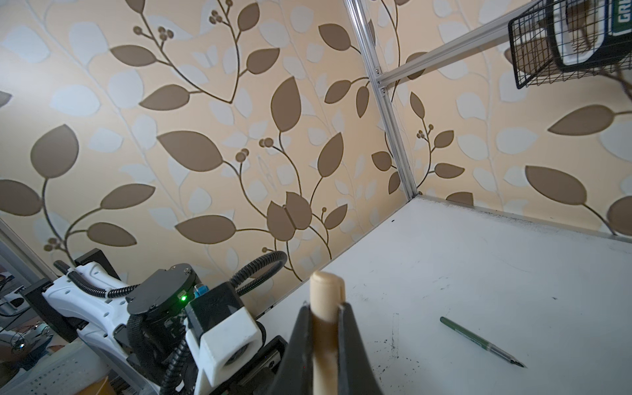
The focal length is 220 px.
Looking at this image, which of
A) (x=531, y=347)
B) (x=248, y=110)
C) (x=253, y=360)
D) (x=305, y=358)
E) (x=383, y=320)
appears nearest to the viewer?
(x=305, y=358)

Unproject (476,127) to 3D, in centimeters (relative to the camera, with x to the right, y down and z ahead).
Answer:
(39.4, -15.5, 57.3)

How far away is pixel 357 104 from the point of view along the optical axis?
30.45 inches

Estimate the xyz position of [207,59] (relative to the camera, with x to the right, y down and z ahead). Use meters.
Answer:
(-0.305, -0.323, 0.577)

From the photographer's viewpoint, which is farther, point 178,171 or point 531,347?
point 178,171

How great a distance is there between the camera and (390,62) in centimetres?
70.9

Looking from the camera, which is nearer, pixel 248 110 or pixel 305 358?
pixel 305 358

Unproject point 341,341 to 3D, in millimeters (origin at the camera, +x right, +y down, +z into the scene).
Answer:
(6, 45, 71)

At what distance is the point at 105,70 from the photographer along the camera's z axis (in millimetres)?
498

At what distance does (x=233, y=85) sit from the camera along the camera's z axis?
609 mm

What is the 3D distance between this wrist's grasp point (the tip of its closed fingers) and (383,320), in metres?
0.454

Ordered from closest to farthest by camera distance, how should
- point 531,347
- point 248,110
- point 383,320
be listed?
point 531,347 < point 383,320 < point 248,110

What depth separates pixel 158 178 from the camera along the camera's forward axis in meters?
0.569

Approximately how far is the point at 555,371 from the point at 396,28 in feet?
2.491

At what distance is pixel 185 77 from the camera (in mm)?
562

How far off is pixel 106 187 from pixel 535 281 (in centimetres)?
94.0

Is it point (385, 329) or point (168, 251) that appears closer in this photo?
point (385, 329)

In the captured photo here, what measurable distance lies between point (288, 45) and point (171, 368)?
2.357 ft

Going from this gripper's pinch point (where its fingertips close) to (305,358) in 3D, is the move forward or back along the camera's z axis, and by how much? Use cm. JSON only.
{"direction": "back", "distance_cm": 2.9}

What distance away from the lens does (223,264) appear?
26.16 inches

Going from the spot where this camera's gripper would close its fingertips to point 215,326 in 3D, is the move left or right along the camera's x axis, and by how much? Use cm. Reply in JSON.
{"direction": "left", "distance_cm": 6.8}

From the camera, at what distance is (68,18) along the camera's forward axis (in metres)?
0.464

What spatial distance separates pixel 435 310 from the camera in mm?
445

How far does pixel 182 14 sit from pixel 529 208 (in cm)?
97.1

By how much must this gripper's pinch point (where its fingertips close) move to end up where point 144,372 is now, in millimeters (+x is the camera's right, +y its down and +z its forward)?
(-194, 132, 145)

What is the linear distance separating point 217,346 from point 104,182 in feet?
2.026

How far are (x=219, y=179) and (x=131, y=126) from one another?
22.5 centimetres
